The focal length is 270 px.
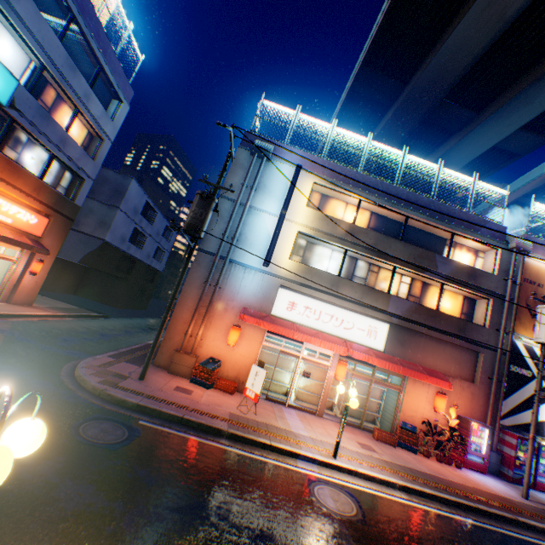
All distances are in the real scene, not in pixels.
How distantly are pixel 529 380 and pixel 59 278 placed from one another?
3559cm

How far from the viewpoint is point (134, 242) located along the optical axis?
97.1ft

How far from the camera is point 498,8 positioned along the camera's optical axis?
15570 mm

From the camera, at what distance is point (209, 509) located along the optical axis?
502 centimetres

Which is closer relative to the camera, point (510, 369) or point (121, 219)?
point (510, 369)

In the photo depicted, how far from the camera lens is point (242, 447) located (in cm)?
780

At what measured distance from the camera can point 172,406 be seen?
27.9ft

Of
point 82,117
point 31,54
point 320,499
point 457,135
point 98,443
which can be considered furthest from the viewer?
point 457,135

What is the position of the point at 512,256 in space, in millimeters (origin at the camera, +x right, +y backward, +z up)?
(13209, -15016, 868)

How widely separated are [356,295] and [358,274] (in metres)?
1.78

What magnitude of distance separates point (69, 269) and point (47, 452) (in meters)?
26.8

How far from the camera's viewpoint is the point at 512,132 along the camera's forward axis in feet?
73.5

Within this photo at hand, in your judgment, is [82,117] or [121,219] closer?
[82,117]

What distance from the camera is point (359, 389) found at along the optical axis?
1509cm

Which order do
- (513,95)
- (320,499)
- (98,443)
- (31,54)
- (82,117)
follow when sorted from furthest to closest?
(513,95) > (82,117) > (31,54) > (320,499) > (98,443)

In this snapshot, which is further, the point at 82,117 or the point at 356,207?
the point at 82,117

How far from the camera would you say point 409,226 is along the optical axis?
16109mm

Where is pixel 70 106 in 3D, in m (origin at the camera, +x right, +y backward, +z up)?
(-11.35, -15.29, 9.29)

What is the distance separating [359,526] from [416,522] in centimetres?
212

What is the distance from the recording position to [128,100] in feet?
62.1

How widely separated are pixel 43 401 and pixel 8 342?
5.03 meters

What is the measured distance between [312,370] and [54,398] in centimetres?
1134

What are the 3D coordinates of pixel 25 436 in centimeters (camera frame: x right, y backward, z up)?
(-193, -214, -129)
